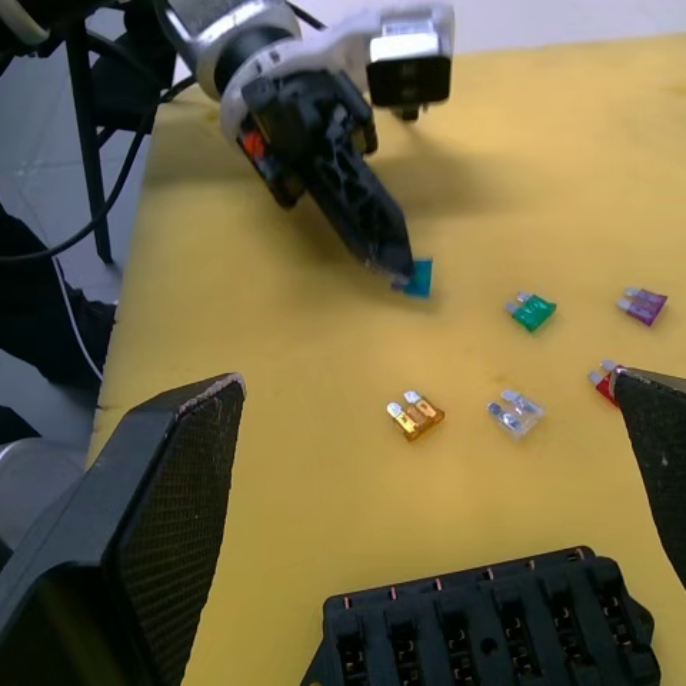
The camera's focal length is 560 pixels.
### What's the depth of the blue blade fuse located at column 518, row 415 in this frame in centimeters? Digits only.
23.1

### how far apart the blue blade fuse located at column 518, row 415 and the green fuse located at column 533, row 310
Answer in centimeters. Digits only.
5.6

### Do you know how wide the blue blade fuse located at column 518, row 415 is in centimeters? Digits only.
1.7

